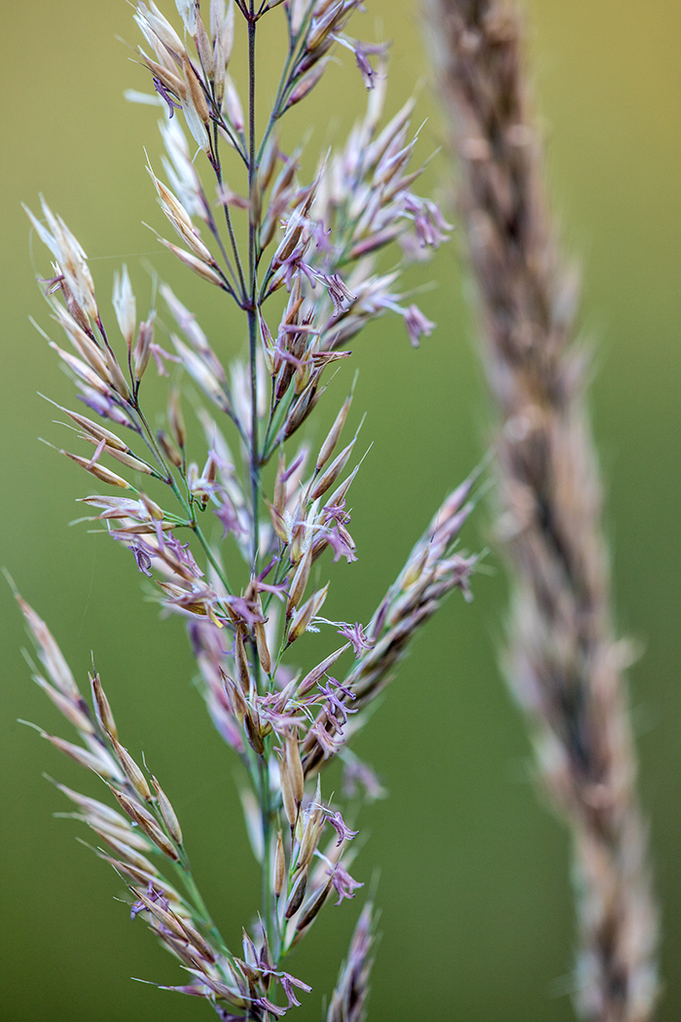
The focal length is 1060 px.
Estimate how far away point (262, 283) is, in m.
0.07
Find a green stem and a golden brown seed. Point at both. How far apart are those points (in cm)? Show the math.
Green stem: at (252, 273), depth ≈ 6.5 cm
Golden brown seed: at (167, 813), depth ≈ 6.9 cm
Difference in the image plane ≈ 3.5 cm
Depth difference = 6.9 - 6.5 = 0.4 cm
Distance = √(difference in the image plane² + depth difference²) = √(3.5² + 0.4²) = 3.5 cm
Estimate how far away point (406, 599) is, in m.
0.08
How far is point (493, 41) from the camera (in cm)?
9.1
